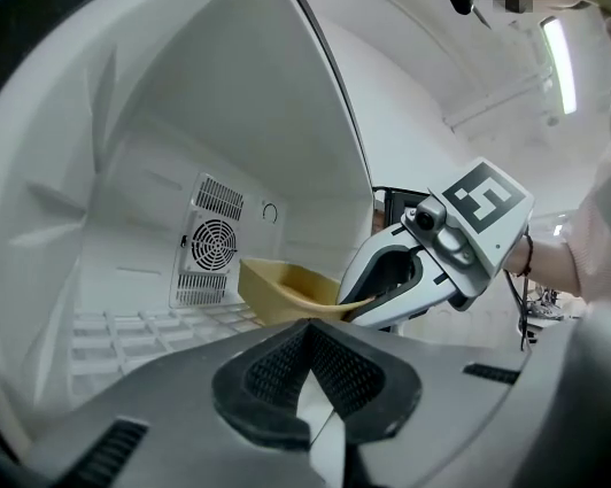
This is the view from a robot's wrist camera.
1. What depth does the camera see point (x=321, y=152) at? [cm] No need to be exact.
21 cm
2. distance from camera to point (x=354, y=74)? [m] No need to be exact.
0.86 m
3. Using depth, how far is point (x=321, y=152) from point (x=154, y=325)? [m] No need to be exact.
0.27 m
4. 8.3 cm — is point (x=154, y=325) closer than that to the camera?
No
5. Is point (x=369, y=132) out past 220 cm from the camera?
No
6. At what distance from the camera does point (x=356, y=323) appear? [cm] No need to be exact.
14 cm
